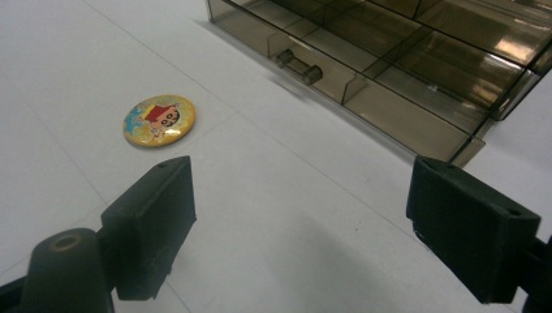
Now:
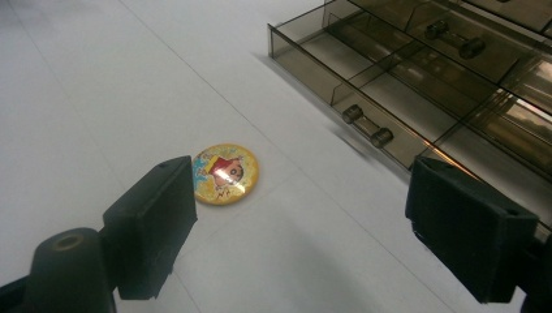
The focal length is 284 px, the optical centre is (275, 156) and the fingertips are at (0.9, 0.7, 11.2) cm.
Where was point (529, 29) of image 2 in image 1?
out of view
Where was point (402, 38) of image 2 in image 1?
out of view
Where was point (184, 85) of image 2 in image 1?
[123, 50]
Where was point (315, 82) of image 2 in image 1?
[253, 39]
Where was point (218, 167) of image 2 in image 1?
[154, 113]
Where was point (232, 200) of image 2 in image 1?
[168, 140]
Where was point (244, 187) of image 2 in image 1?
[180, 128]
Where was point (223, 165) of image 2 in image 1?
[160, 111]
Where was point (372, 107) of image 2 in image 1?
[301, 47]
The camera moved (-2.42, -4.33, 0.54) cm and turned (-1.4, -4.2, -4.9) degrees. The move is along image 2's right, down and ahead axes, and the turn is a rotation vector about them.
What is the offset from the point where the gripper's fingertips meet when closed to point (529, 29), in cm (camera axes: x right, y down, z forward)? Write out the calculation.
Match in image 1: out of view, so can't triangulate
Depth by eye ≈ 14.8 cm
Right of the camera = (x - centre x) · depth / focal length = (529 - 275) · 14.8 / 284 = 13.2 cm
Down from the camera = (y - centre y) · depth / focal length = (29 - 156) · 14.8 / 284 = -6.6 cm
From the fingertips = (right, down, depth) - fingertips = (13.2, -6.6, 14.8) - (0.9, 0.7, 11.2) = (12.3, -7.3, 3.6) cm
Would closing now pinch that exact spot? no
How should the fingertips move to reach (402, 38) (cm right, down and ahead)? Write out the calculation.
Match in image 1: out of view, so can't triangulate
Depth by eye ≈ 21.1 cm
Right of the camera ≈ 9.6 cm
Down from the camera ≈ -8.8 cm
From the fingertips = (right, down, depth) - fingertips = (9.6, -8.8, 21.1) - (0.9, 0.7, 11.2) = (8.7, -9.5, 9.9) cm
Would closing now pinch that exact spot? no
